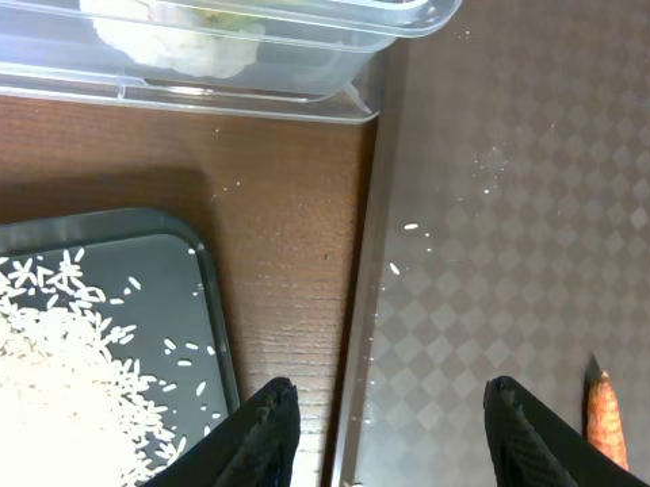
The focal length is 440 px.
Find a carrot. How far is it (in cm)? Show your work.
Pixel: (605, 437)
Endpoints: (586, 426), (621, 420)
Size in the image = sqrt((621 - 586)^2 + (426 - 420)^2) = 36 px
Real size ≈ 2.0 cm
Depth = focal length * real size / size in the image = 440 * 2.0 / 36 = 24.4 cm
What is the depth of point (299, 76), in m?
0.198
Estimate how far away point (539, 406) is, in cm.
7.7
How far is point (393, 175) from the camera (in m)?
0.227
